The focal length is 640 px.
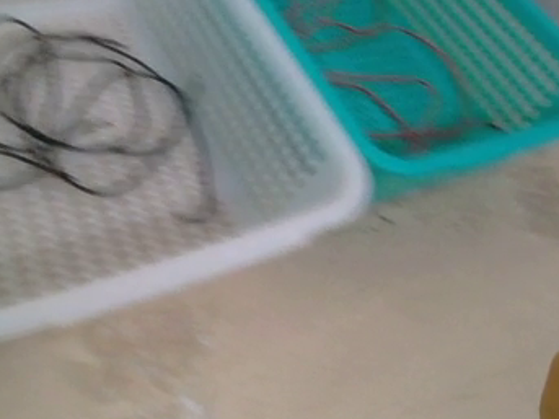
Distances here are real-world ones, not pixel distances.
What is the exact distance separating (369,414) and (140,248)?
0.592 ft

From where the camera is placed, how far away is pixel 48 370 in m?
0.37

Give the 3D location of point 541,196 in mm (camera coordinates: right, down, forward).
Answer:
(230, -13, 584)

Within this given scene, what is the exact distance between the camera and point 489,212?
554 mm

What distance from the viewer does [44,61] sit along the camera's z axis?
48.9 cm

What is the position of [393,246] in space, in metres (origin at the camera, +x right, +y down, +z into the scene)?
(0.086, 0.028, 0.501)

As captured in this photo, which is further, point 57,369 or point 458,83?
point 458,83

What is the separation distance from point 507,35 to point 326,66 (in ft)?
0.53

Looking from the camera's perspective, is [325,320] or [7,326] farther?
[325,320]

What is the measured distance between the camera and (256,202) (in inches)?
17.94

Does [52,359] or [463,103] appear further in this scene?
[463,103]

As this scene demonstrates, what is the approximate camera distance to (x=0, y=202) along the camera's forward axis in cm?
41.0

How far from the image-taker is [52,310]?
283 mm

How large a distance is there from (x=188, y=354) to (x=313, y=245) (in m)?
0.13

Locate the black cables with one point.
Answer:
(51,106)

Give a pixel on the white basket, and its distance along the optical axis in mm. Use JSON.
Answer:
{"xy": [336, 181], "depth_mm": 390}

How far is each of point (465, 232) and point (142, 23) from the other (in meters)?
0.32

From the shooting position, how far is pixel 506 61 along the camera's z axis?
58.1 cm

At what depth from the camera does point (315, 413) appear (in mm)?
408
